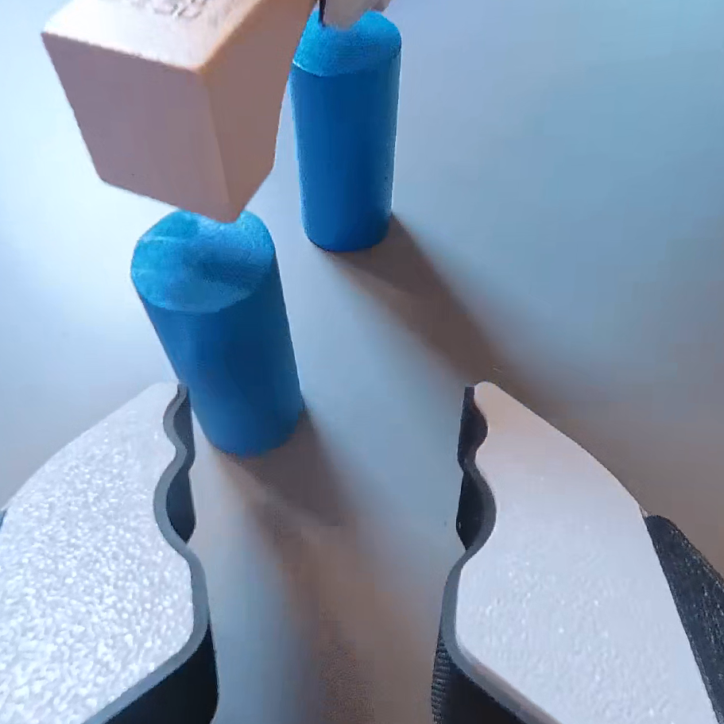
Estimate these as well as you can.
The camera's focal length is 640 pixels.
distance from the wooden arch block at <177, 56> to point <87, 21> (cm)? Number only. 1.8
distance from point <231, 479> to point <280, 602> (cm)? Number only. 3.6
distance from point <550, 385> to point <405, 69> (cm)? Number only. 14.9
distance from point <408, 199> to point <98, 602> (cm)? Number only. 18.1
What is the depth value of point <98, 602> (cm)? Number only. 7.3
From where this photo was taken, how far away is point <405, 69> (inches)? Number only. 10.5
